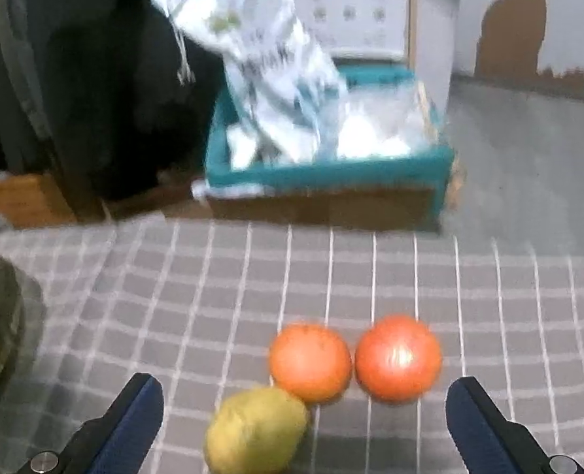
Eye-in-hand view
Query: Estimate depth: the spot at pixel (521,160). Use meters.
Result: Depth: 1.085 meters.
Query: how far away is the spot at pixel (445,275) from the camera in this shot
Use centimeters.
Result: It's about 35.3 centimeters away.
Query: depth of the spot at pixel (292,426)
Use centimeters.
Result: That's 24.6 centimeters.
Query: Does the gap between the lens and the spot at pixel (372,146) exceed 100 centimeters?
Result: no
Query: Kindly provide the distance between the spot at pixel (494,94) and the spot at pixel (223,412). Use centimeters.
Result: approx 158.6 centimeters
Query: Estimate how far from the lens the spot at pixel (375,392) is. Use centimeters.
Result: Estimated at 27.3 centimeters.
